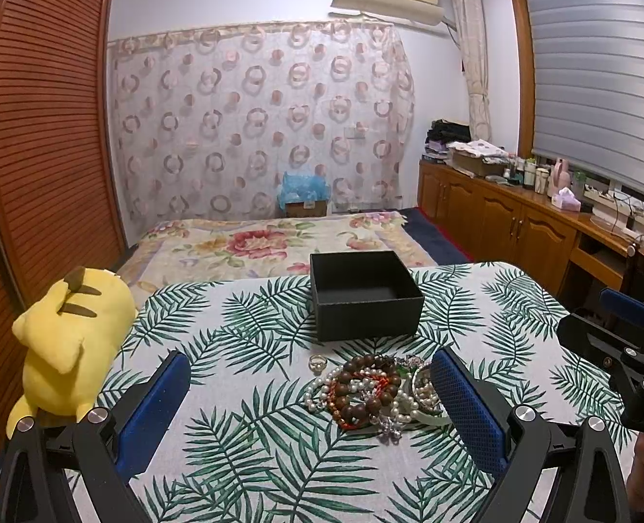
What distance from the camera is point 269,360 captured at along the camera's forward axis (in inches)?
12.62

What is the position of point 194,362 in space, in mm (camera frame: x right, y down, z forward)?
(-147, 117, 310)

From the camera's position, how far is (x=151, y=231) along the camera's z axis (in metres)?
1.327

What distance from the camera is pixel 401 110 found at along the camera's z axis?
206.3cm

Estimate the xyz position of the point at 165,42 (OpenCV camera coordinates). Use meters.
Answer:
(-1.112, -1.603, 1.493)

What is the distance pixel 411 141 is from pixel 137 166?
2.174 meters

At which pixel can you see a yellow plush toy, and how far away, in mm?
(69, 340), 390 mm

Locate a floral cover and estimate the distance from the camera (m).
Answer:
[273, 241], 1.326 m

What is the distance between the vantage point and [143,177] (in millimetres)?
1902

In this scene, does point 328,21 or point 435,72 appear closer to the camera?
point 328,21

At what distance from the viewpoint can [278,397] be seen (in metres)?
0.274

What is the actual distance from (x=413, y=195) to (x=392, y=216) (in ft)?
3.140

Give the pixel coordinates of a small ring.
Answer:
(317, 363)

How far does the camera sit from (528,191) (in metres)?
1.434

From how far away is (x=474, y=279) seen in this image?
47.5 cm

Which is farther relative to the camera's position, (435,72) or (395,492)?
(435,72)

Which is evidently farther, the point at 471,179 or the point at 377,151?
the point at 377,151

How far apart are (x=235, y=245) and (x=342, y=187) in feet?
4.044

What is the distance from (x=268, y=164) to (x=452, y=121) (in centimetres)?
156.4

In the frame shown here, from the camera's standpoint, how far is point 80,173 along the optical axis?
2.659 ft
